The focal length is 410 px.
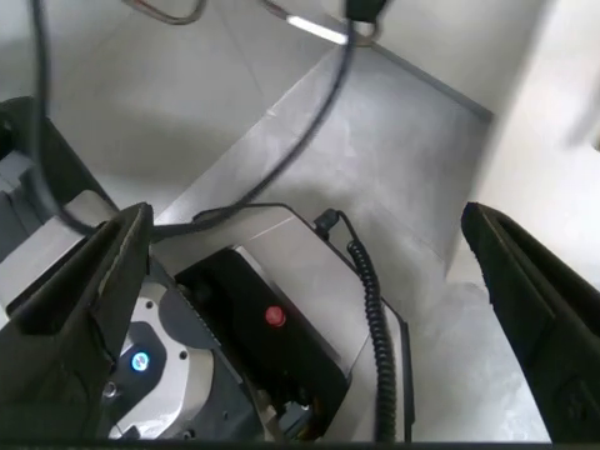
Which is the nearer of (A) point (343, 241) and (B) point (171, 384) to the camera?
(B) point (171, 384)

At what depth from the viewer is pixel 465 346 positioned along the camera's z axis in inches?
29.60

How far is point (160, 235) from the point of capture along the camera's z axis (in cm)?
75.9

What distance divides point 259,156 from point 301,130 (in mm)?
118

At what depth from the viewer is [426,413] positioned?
730mm

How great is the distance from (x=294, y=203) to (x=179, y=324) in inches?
16.01

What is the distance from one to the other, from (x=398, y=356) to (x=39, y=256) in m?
0.581

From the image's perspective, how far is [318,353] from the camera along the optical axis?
0.715 metres

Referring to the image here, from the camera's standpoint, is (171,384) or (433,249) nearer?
(171,384)

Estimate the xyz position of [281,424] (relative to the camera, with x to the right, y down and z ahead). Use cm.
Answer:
(-3.0, 32.3, 66.0)

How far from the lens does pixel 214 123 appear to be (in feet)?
2.957

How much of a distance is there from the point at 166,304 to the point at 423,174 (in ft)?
1.888

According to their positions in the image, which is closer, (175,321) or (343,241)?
(175,321)

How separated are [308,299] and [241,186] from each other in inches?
13.48

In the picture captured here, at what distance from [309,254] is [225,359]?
25.0 cm

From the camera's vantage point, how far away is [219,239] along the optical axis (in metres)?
0.768

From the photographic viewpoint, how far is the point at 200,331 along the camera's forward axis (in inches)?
23.75

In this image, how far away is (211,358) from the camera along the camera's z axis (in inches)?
23.91

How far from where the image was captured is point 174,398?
1.839 feet

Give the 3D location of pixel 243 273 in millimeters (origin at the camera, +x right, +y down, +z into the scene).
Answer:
(-106, 90, 757)

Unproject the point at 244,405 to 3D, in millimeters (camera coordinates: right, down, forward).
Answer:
(-83, 269, 604)
